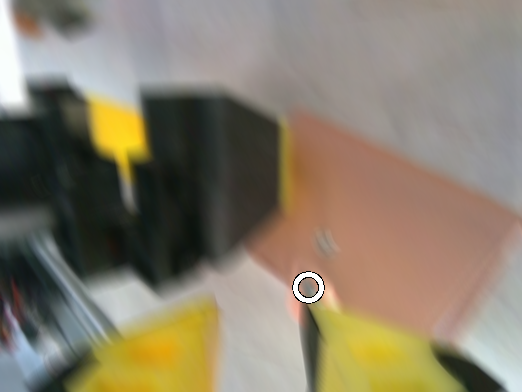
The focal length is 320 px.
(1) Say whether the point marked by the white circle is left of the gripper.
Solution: no
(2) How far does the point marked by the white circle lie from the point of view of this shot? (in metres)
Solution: 0.137 m
